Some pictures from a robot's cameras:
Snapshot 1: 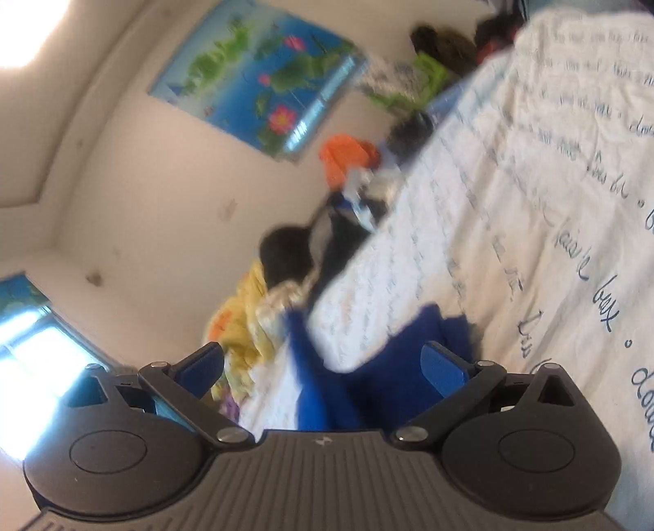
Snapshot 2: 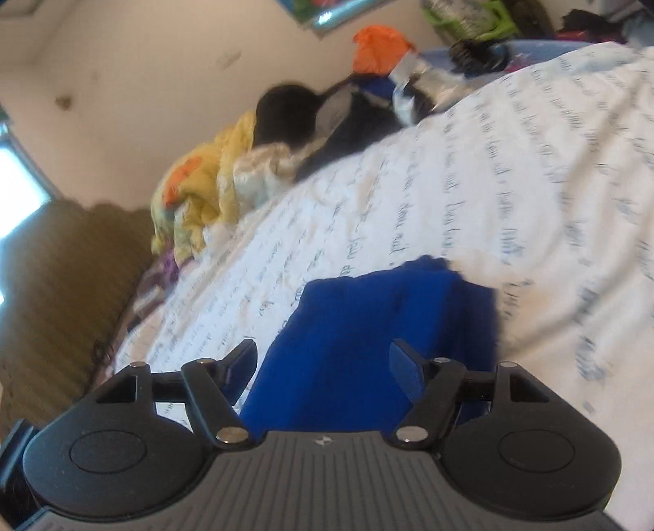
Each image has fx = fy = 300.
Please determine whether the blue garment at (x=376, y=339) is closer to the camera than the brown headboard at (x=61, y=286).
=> yep
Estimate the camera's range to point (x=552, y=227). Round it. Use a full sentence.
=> The camera sees point (x=552, y=227) at a depth of 0.2 meters.
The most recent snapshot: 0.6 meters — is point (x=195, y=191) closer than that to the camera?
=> nope
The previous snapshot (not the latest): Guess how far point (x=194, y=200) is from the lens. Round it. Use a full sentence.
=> The image puts point (x=194, y=200) at a depth of 2.4 meters.
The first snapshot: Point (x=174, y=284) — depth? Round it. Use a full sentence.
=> By my estimate, point (x=174, y=284) is 2.5 meters from the camera.
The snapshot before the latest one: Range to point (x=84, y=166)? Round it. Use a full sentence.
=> Along the camera's viewing axis, point (x=84, y=166) is 2.2 meters out.
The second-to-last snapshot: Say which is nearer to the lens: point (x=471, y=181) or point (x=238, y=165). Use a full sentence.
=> Between point (x=471, y=181) and point (x=238, y=165), the one closer to the camera is point (x=471, y=181).
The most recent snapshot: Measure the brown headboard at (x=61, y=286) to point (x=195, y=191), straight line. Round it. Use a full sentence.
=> Point (x=195, y=191) lies at a distance from the brown headboard at (x=61, y=286) of about 0.9 meters.
